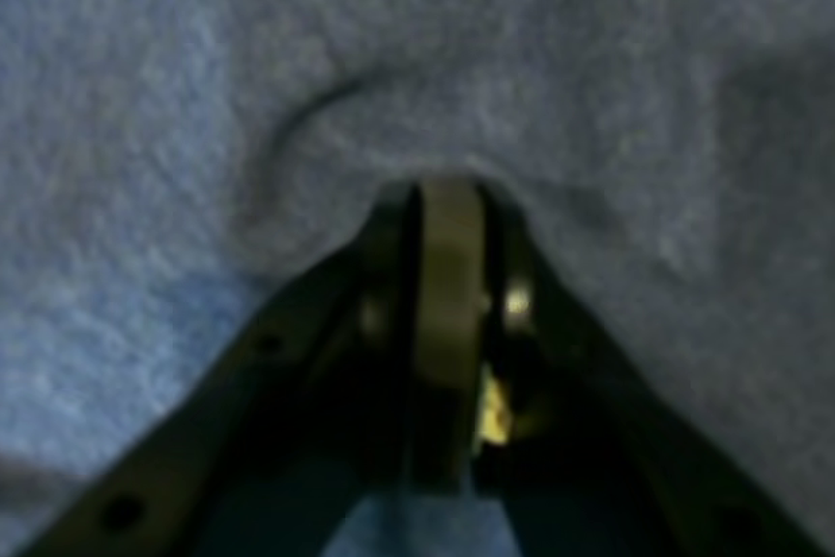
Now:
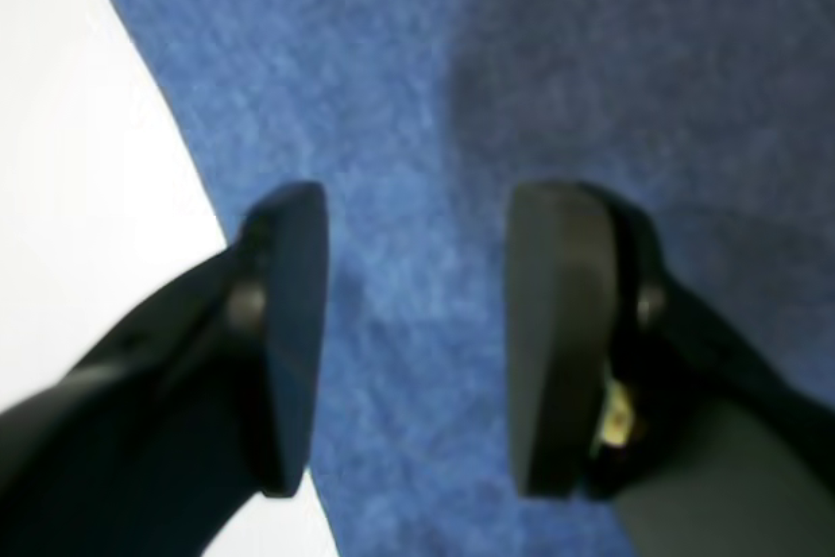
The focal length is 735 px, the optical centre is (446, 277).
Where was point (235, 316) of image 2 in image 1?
on the gripper
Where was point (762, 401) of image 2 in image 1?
on the gripper
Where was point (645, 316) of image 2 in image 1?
on the gripper
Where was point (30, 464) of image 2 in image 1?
on the gripper
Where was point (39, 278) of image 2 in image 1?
out of view
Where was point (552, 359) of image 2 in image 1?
on the gripper
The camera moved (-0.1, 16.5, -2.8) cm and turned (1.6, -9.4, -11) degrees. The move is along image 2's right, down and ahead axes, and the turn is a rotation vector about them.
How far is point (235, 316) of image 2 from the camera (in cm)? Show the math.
In image 1: it moves with the camera, so can't triangulate
Estimated depth ≈ 8.7 cm
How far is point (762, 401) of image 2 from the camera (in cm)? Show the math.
In image 1: it moves with the camera, so can't triangulate
Estimated depth ≈ 7.4 cm
